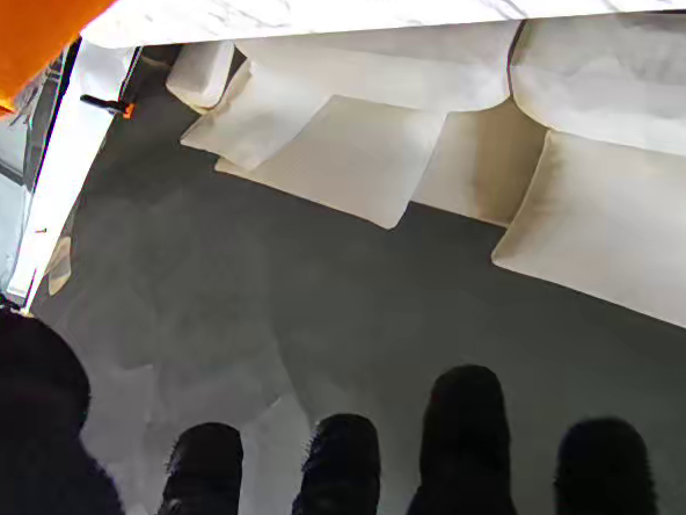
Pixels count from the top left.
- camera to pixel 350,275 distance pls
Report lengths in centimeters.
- Around 72.7 cm
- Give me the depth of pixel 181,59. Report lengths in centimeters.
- Around 102.4 cm
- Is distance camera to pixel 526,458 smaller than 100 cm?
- Yes
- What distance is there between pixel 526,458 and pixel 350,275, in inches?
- Around 10.9 in
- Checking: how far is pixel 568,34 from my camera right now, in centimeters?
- Around 66.7 cm
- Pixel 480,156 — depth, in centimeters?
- Around 71.5 cm
